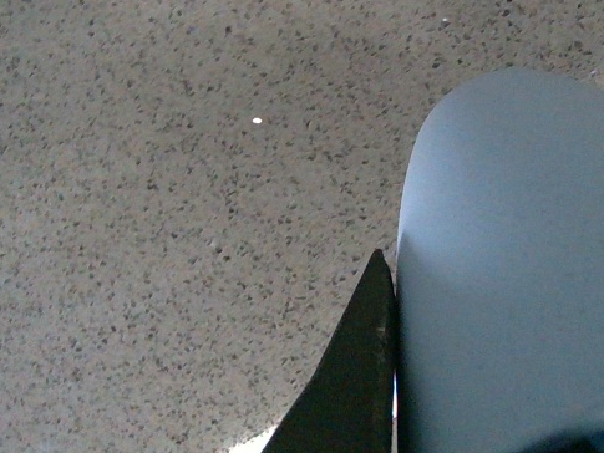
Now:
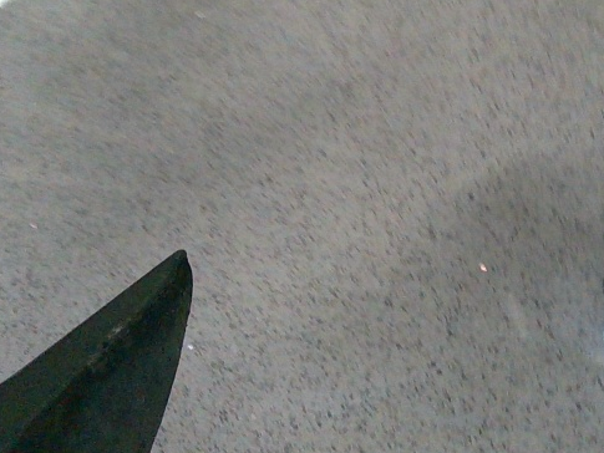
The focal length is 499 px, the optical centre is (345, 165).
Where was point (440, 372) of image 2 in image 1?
[227, 258]
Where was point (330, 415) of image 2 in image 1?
[114, 328]
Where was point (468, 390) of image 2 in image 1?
[263, 272]
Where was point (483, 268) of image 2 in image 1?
[258, 121]
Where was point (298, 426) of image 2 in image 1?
[81, 347]
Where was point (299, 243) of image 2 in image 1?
[27, 129]
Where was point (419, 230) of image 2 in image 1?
[171, 87]
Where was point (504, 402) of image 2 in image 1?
[306, 279]
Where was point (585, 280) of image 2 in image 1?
[383, 116]
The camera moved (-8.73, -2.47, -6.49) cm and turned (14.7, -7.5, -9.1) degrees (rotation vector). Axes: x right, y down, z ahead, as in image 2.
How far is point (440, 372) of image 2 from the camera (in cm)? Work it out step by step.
Same point in image 1: (227, 258)
Lens distortion: small
With the camera's turn undone = (227, 258) rotated by (-14.7, 7.5, 9.1) degrees = (263, 379)
Shift in x = 263 - 440 = -177 px
Pixels from centre = 263 - 345 = -82 px
Depth = (focal length * move right - pixels from centre * move ahead) / shift = (499 * (-8.73) - (-82) * (-6.49)) / (-177) = (-4356.27 - 532.18) / (-177) = -4888.45 / (-177) = 27.6 cm
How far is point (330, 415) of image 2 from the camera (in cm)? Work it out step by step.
Same point in image 1: (114, 328)
Lens distortion: small
With the camera's turn undone = (114, 328) rotated by (-14.7, 7.5, 9.1) degrees = (134, 433)
Shift in x = 134 - 330 = -196 px
Pixels from centre = 134 - 345 = -211 px
Depth = (focal length * move right - pixels from centre * move ahead) / shift = (499 * (-8.73) - (-211) * (-6.49)) / (-196) = (-4356.27 - 1369.39) / (-196) = -5725.66 / (-196) = 29.2 cm
